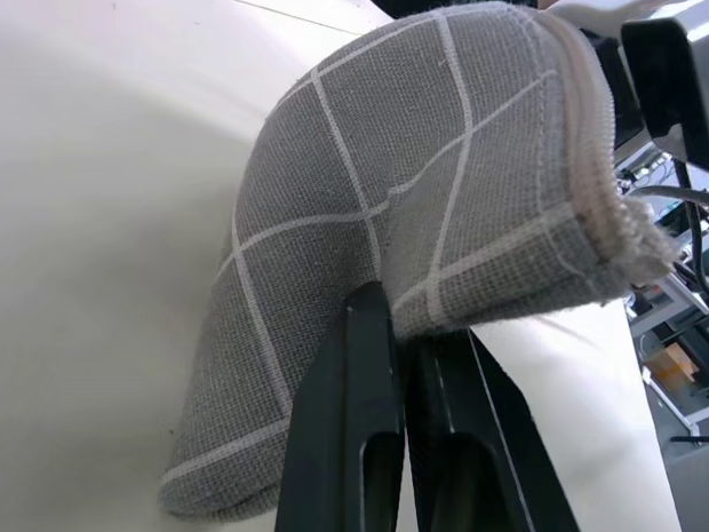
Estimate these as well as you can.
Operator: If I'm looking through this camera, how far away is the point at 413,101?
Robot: In this image, the depth of the point at 413,101 is roughly 10.4 cm.
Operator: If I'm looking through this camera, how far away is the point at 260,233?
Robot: In this image, the depth of the point at 260,233 is roughly 10.5 cm.
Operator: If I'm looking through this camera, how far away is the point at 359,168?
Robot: In this image, the depth of the point at 359,168 is roughly 10.9 cm.
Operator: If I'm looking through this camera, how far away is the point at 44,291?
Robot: In this image, the depth of the point at 44,291 is roughly 10.0 cm.
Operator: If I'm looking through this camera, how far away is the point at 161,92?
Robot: In this image, the depth of the point at 161,92 is roughly 17.3 cm.
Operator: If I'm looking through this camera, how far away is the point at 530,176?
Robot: In this image, the depth of the point at 530,176 is roughly 6.2 cm.
